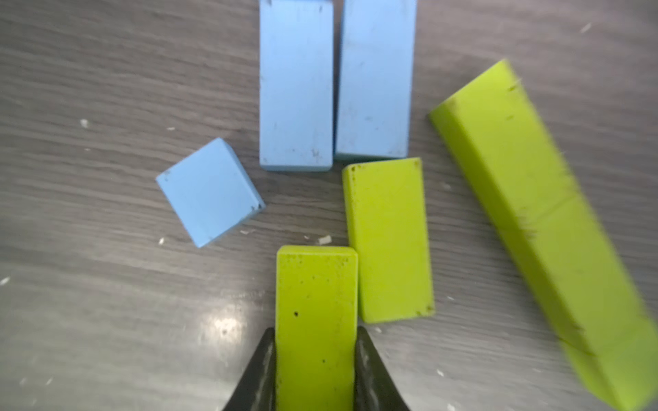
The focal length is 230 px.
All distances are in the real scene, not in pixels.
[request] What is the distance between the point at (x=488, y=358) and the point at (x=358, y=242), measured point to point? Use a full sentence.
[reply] The 3D distance between the point at (x=488, y=358) and the point at (x=358, y=242) comes to 0.086 metres.
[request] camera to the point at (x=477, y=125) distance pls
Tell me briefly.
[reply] The depth of the point at (x=477, y=125) is 0.090 metres.
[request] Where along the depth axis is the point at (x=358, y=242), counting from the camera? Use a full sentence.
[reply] The camera is separated from the point at (x=358, y=242) by 0.091 metres.
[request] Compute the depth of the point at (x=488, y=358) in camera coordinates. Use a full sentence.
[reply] The image puts the point at (x=488, y=358) at a depth of 0.109 metres.
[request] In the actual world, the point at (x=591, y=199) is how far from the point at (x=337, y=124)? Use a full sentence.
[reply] The estimated distance from the point at (x=337, y=124) to the point at (x=591, y=199) is 0.125 metres.
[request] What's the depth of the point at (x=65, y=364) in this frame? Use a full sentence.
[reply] The image puts the point at (x=65, y=364) at a depth of 0.101 metres.
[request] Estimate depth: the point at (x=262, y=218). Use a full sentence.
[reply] From where the picture was taken, the point at (x=262, y=218) is about 0.104 metres away.
